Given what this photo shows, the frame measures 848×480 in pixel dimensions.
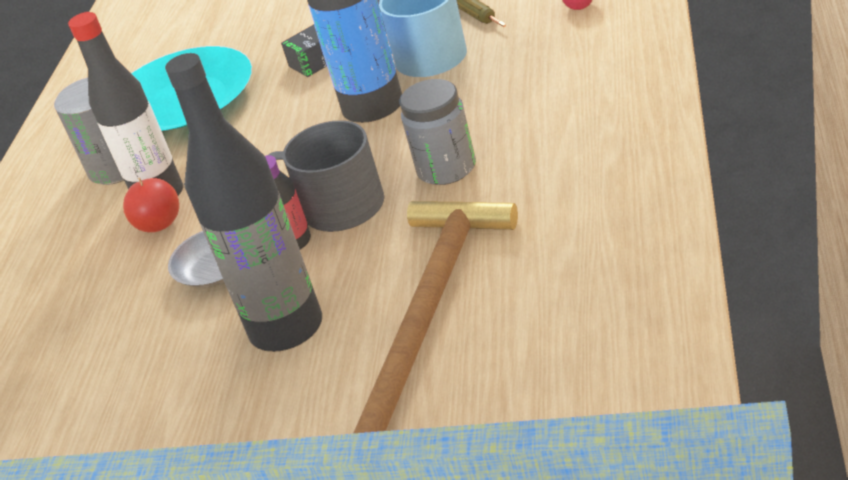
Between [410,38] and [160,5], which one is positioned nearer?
[410,38]

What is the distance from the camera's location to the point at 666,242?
1192 mm

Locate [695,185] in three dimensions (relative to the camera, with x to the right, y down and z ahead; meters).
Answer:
(0.270, -0.054, 1.248)

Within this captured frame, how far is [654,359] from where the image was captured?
107.9 centimetres

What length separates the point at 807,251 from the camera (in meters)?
2.432

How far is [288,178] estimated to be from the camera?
50.31 inches

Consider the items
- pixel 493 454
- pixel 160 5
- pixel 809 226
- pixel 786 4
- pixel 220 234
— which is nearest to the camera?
pixel 493 454

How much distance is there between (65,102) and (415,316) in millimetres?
541

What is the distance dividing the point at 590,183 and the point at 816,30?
67.1cm

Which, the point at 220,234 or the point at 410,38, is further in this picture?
the point at 410,38

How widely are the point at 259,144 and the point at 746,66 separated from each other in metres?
1.784

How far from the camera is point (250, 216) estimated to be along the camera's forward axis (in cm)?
109.5

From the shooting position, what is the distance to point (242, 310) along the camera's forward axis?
3.837 ft

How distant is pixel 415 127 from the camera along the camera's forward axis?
4.240 ft

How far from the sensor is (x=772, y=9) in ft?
10.252

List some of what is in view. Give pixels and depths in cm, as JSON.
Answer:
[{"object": "mug", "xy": [337, 186], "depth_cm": 128.2}, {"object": "hammer", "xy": [428, 294], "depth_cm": 117.2}]

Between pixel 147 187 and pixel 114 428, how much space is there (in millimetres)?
306

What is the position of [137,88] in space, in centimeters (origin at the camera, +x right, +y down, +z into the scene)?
(-31.0, -16.4, 135.4)
